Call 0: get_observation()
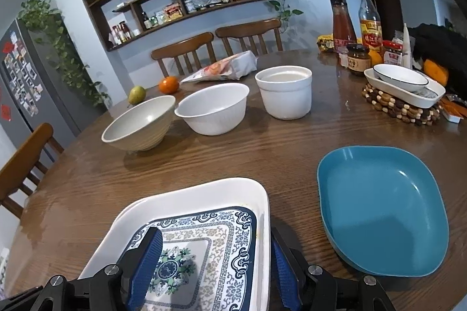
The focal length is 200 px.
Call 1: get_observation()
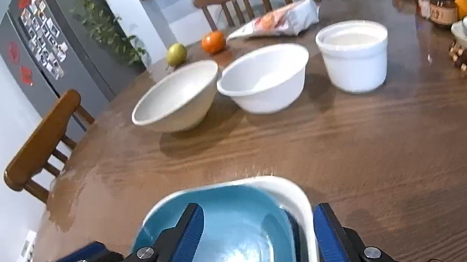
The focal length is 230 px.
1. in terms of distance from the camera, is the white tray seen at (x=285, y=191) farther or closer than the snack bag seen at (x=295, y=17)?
Closer
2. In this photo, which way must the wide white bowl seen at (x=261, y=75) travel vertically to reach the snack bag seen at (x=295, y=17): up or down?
Up
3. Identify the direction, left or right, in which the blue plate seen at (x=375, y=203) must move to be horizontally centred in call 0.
Left
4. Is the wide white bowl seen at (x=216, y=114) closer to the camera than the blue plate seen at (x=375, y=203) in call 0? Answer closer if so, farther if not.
Farther
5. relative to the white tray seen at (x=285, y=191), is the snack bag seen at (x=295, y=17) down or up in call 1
Up
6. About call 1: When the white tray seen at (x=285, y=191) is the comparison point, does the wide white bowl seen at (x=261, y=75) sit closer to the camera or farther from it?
Farther
